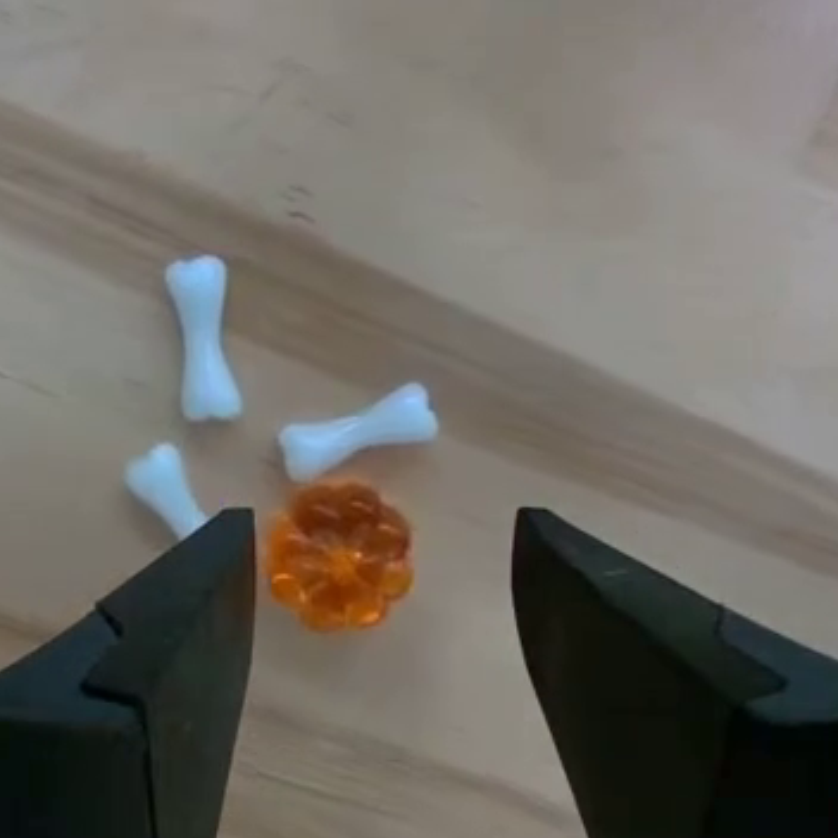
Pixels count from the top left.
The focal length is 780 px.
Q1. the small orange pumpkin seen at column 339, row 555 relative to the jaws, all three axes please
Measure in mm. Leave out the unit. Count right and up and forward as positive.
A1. -8, -7, 11

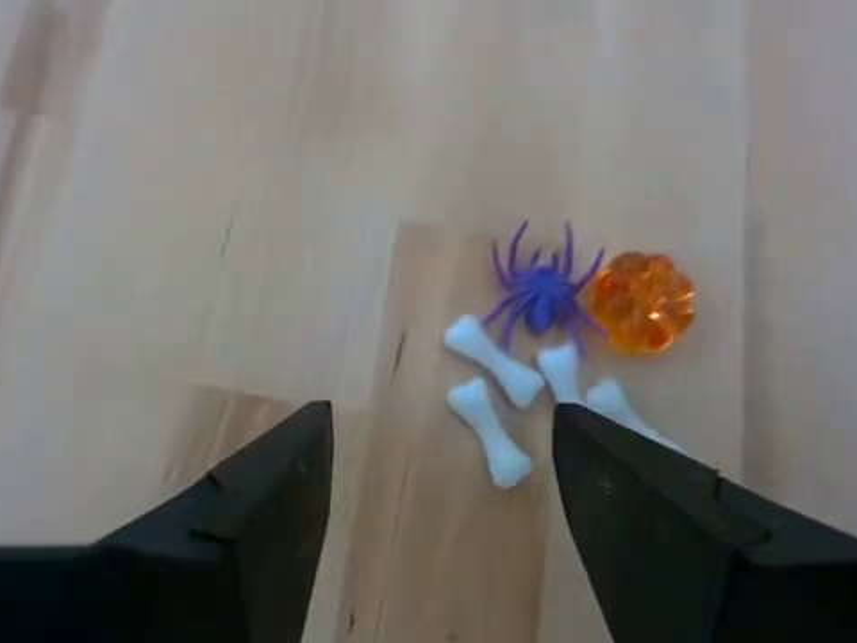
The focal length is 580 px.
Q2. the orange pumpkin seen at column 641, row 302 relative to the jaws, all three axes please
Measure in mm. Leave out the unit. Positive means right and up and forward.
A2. 47, 15, 30

